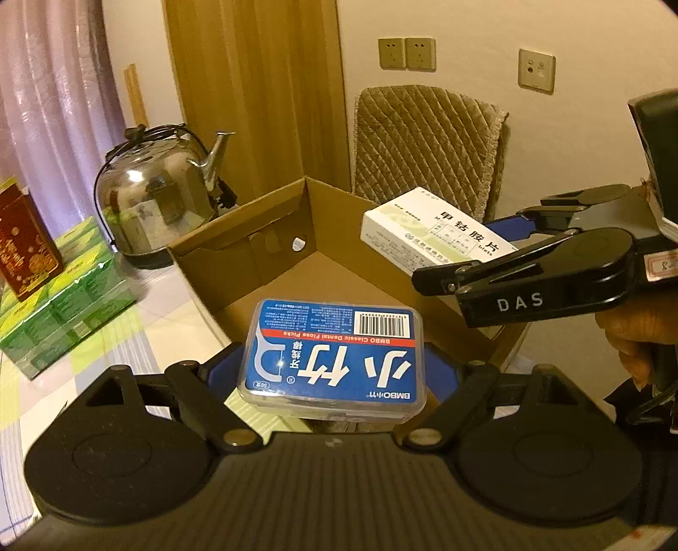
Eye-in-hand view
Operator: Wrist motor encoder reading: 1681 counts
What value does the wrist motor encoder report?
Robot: 1681 counts
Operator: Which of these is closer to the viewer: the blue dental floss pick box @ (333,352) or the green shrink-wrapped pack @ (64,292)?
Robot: blue dental floss pick box
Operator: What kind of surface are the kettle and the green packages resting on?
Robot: They are resting on a table with a light-coloured checked covering.
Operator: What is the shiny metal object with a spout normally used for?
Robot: It is normally used for boiling water.
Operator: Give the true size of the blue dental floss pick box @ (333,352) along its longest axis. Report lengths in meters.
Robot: 0.080
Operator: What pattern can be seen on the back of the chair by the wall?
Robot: The chair back has a quilted diamond pattern.
